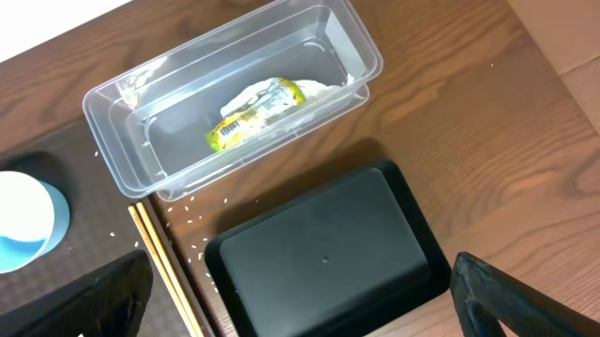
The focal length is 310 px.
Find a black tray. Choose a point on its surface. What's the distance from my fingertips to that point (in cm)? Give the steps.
Where the fingertips would meet: pixel (296, 278), depth ≈ 9.5 cm
Black tray: pixel (332, 263), depth ≈ 40.7 cm
Ahead = object depth − fingertip depth = 40.7 − 9.5 = 31.2 cm
Right of the fingertips ≈ 4.7 cm
Down from the fingertips ≈ 9.5 cm
Straight-line distance = √(ahead² + right² + down²) = √(31.2² + 4.7² + 9.5²) = 33.0 cm
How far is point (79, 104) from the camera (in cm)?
42.7
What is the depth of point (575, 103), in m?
0.445
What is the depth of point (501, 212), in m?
0.424
